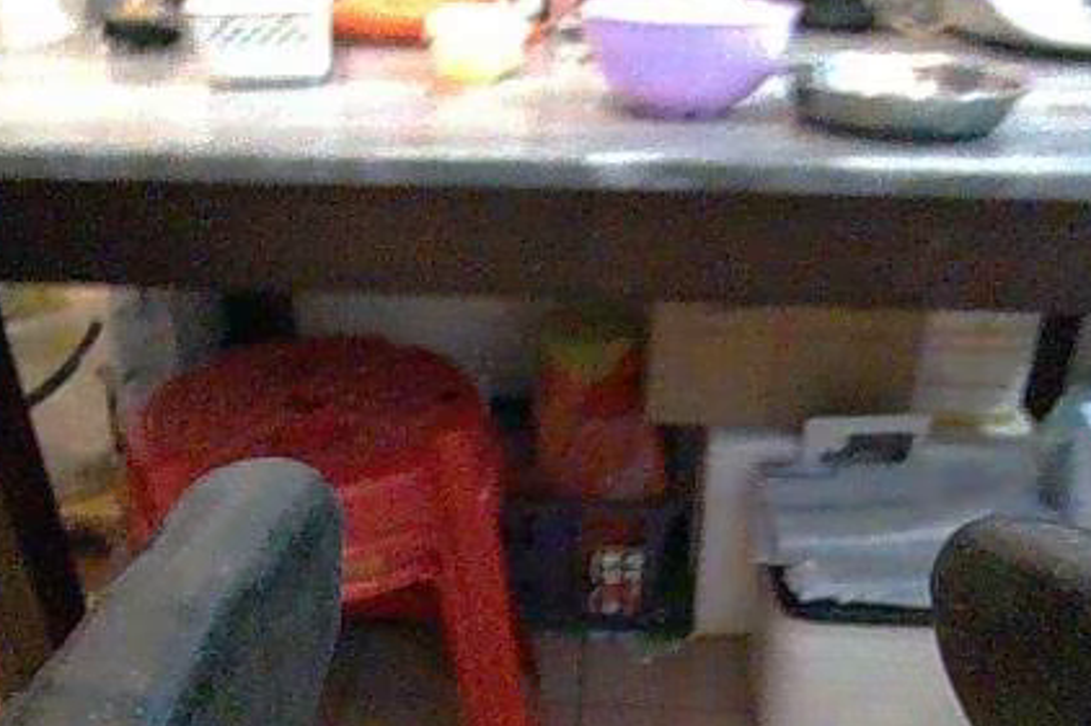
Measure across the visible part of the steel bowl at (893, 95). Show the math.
Actual size: about 12.6 cm
Opposite edges: (797, 95), (1019, 95)
Size in the image = 1019 - 797 = 222 px
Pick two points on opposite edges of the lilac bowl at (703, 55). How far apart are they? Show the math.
Actual size: about 11.6 cm
Opposite edges: (595, 55), (782, 55)
Size in the image = 782 - 595 = 187 px
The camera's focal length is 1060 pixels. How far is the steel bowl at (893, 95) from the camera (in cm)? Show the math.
Depth = focal length * actual size / size in the image = 1060 * 12.6 / 222 = 60.2 cm
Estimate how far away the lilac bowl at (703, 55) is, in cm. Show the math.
Depth = focal length * actual size / size in the image = 1060 * 11.6 / 187 = 65.8 cm
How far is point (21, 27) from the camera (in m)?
1.139
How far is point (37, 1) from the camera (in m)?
1.131
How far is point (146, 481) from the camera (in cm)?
79.9
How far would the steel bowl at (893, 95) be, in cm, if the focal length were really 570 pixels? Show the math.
Depth = focal length * actual size / size in the image = 570 * 12.6 / 222 = 32.4 cm
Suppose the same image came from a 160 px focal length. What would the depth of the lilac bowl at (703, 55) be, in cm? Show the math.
Depth = focal length * actual size / size in the image = 160 * 11.6 / 187 = 9.9 cm
